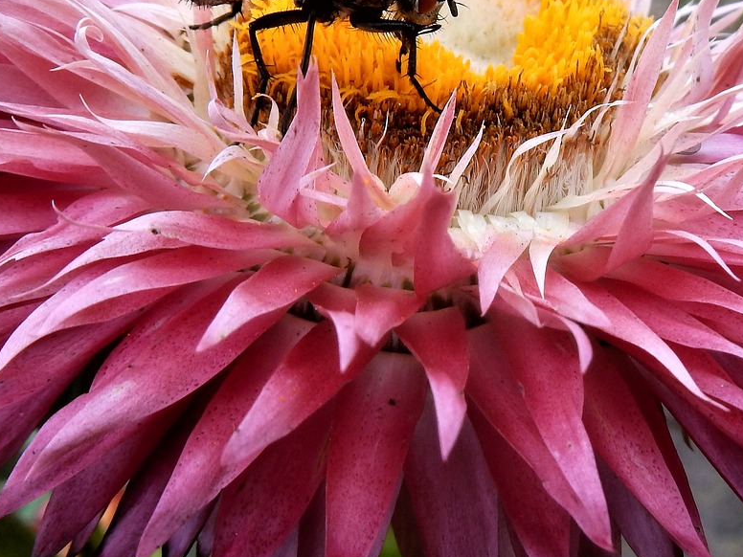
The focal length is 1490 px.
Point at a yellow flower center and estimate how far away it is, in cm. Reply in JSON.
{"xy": [475, 54], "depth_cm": 5.9}
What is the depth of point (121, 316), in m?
0.04
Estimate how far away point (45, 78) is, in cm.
4.9
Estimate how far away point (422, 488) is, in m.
0.04
